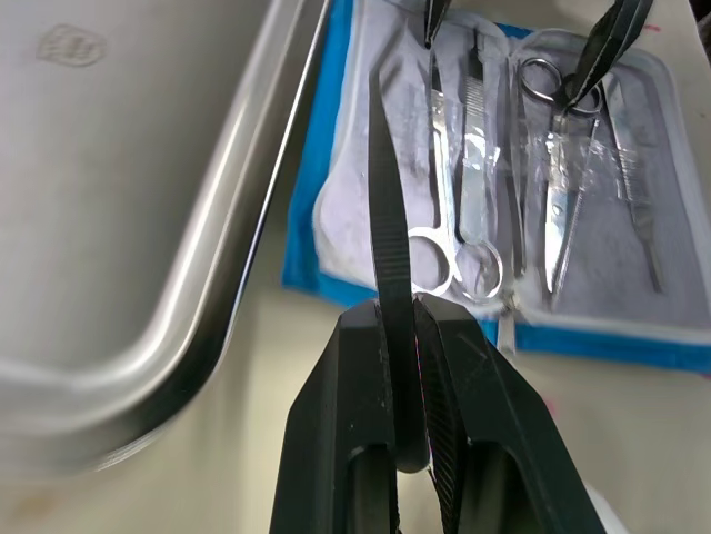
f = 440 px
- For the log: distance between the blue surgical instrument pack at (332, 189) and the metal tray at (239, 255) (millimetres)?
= 43
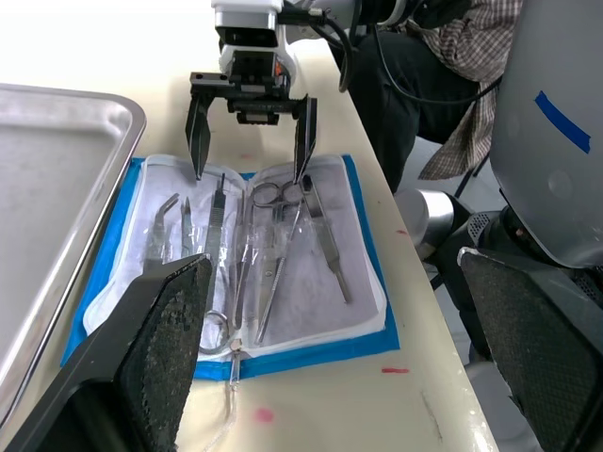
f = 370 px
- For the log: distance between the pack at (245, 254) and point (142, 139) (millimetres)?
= 158
